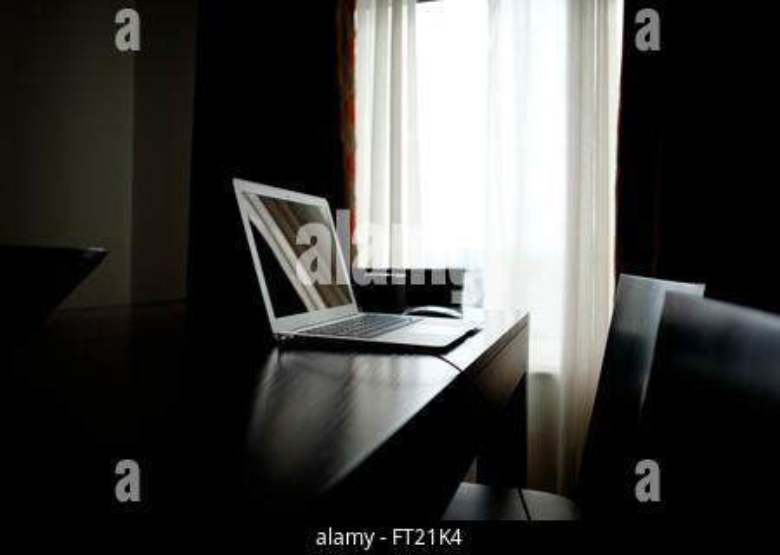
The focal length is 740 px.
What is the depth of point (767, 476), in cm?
46.6
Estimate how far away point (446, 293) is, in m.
1.34
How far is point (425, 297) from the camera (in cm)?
135.1
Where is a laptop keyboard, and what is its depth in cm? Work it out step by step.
Pixel: (364, 325)
Endpoints: (304, 332), (418, 319)
Size in pixels = √((418 - 304)² + (332 - 319)²) = 115 px
Physical size ≈ 15.9 cm
Depth = focal length × physical size / size in pixels = 740 × 15.9 / 115 = 102.3 cm
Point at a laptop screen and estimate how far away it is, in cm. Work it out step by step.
Pixel: (297, 255)
Endpoints: (260, 195), (325, 307)
Size in pixels = √((325 - 260)² + (307 - 195)²) = 129 px
Physical size ≈ 18.4 cm
Depth = focal length × physical size / size in pixels = 740 × 18.4 / 129 = 105.6 cm
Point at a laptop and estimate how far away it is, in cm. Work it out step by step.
Pixel: (319, 276)
Endpoints: (233, 184), (437, 349)
Size in pixels = √((437 - 233)² + (349 - 184)²) = 262 px
Physical size ≈ 36.5 cm
Depth = focal length × physical size / size in pixels = 740 × 36.5 / 262 = 103.1 cm
